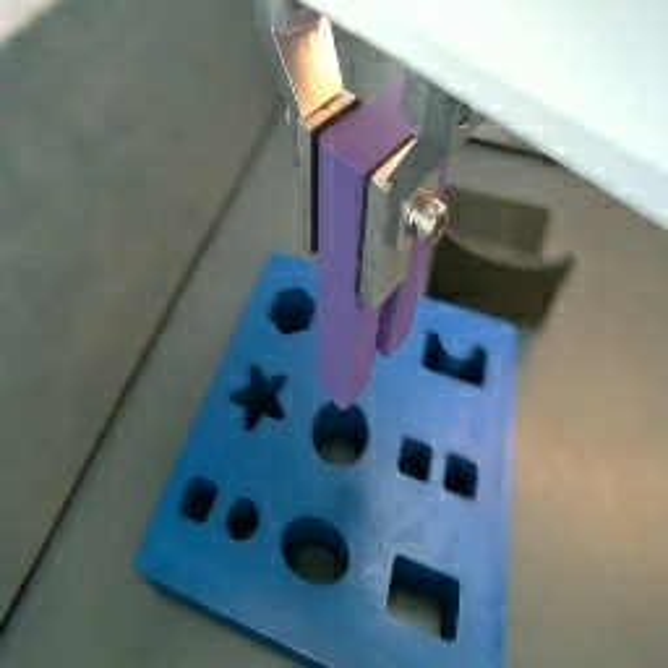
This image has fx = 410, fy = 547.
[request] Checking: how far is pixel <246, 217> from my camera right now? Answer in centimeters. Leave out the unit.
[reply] 48.2
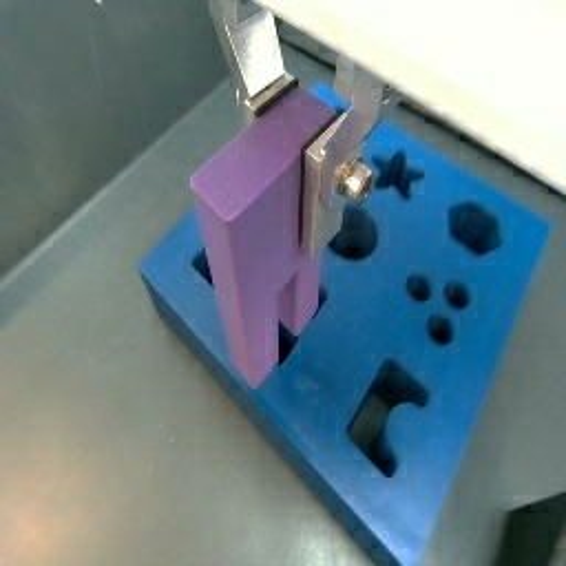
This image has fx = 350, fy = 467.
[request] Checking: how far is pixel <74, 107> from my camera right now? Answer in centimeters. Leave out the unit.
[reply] 31.8
